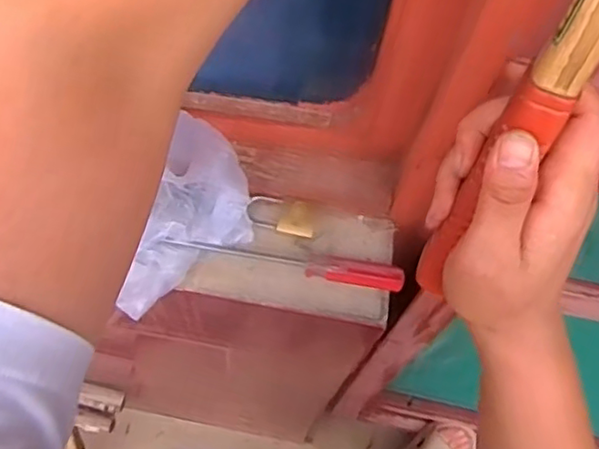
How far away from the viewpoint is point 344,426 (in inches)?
59.51

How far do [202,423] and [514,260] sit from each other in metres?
1.376

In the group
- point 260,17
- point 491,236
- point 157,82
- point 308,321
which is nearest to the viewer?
point 157,82

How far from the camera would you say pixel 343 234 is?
584mm

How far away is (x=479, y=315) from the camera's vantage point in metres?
0.284

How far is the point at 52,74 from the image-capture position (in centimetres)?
16.3

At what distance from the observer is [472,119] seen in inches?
11.09

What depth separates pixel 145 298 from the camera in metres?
0.542

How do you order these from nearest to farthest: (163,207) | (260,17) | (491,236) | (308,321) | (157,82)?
(157,82) < (491,236) < (163,207) < (260,17) < (308,321)

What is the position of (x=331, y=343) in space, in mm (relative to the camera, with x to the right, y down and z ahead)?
(76, 282, 1478)

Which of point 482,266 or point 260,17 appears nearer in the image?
point 482,266

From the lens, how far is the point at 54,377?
0.616 ft

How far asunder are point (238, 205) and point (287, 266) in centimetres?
7.2

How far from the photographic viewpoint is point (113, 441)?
150.2cm

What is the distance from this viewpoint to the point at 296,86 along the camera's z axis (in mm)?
632

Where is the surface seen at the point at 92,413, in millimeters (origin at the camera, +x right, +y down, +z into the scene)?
(-395, 359, 1181)

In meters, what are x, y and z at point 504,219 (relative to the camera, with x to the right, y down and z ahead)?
(0.083, -0.002, 0.255)

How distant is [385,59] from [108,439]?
1.338 m

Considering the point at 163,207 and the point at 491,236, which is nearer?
the point at 491,236

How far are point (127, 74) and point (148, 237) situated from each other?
1.251 feet

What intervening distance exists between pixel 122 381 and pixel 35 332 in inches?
44.05

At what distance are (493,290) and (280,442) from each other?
1329mm

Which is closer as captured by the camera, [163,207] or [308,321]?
[163,207]
